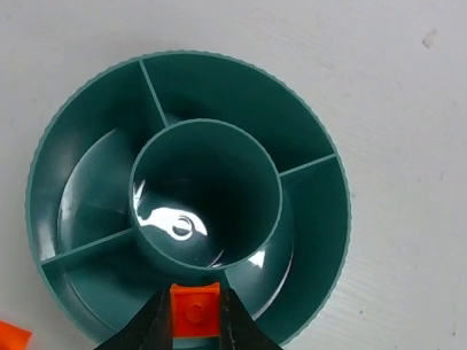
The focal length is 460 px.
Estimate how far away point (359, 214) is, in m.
0.324
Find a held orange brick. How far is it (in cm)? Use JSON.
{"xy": [195, 313], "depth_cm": 13.8}
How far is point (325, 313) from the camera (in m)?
0.310
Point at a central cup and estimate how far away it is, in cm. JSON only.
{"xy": [223, 180], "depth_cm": 23.8}
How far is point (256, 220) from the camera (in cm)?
21.6
